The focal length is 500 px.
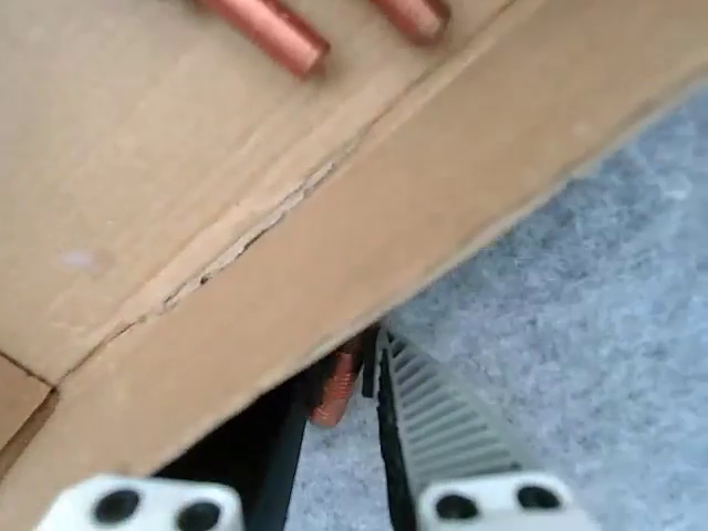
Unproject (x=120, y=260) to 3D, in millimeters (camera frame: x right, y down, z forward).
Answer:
(-52, -1, 111)

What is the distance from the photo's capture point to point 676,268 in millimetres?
104

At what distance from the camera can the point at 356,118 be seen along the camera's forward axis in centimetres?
9.6

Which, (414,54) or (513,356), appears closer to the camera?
(414,54)

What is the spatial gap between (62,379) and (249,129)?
83 mm

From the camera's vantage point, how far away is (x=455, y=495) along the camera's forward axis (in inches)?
2.90

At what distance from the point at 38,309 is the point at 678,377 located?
151 mm

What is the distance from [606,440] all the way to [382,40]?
0.362 ft

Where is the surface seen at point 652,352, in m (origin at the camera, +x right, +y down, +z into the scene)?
(0.068, 0.020, 0.114)

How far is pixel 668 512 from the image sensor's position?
0.463ft

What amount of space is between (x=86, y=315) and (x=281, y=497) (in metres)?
0.064

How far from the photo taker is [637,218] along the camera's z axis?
0.325 feet

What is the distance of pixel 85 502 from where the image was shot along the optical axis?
0.069 m

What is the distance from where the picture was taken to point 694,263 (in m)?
0.104

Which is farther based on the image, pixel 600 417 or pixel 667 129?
pixel 600 417

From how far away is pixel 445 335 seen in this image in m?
0.113

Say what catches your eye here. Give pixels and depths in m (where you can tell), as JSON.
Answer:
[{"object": "cardboard box", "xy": [365, 243]}, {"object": "copper bolt", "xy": [335, 388], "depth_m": 0.115}]

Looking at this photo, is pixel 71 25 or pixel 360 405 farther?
pixel 360 405
